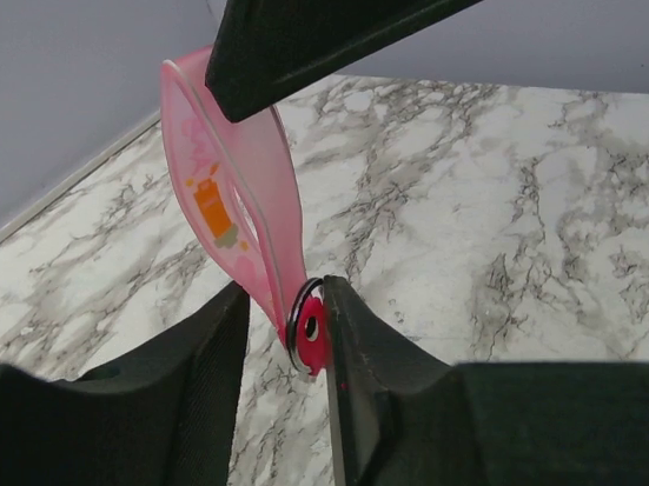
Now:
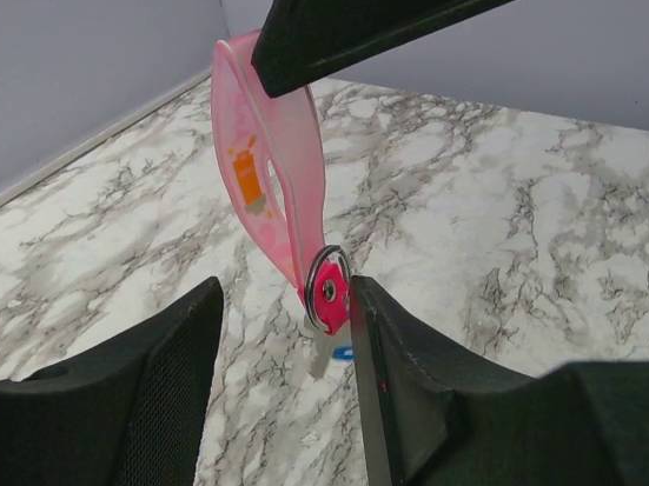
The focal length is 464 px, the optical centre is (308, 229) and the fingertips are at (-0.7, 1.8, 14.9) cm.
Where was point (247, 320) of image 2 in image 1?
[252, 329]
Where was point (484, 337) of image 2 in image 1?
[493, 327]
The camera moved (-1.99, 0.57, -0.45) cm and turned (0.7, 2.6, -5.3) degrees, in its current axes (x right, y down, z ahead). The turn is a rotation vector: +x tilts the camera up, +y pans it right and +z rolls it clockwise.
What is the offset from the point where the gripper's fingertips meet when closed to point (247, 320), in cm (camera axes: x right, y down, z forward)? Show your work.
Match in image 1: (252, 329)
Lens distortion: small
With the camera's turn undone = (252, 329) rotated by (-0.7, -2.6, 5.3) degrees = (221, 329)
Disparity in x = 221 − 247 = -26 px
Pixels from centre = 221 − 308 = -87 px
Depth = (focal length × move right − pixels from centre × move ahead) / disparity = (464 × (-1.99) − (-87) × (-0.45)) / (-26) = (-923.36 − 39.15) / (-26) = -962.51 / (-26) = 37.0 cm
Right of the camera = (x − centre x) × depth / focal length = (247 − 308) × 37.0 / 464 = -4.9 cm
Down from the camera = (y − centre y) × depth / focal length = (320 − 229) × 37.0 / 464 = 7.3 cm
Offset = (right, down, depth) − fingertips = (-4.9, 7.3, 37.0) − (-0.7, 1.8, 14.9) = (-4.2, 5.5, 22.1) cm
Between the fingers? no
